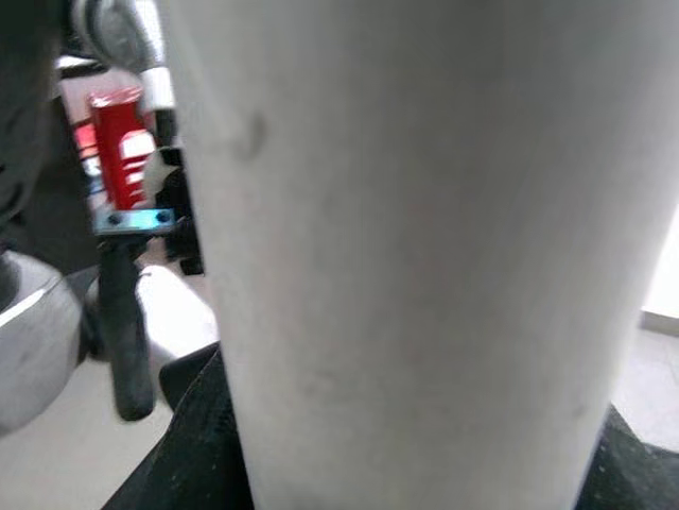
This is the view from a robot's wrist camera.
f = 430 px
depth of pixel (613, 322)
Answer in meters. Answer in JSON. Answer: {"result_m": 0.05}
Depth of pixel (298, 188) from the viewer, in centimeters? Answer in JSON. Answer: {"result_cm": 5}
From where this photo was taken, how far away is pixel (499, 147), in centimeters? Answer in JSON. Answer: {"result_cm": 4}
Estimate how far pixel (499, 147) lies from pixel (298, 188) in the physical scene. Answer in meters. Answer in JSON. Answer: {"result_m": 0.02}
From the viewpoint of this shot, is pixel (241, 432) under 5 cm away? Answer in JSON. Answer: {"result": false}
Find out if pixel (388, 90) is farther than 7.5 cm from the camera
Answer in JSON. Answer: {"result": false}
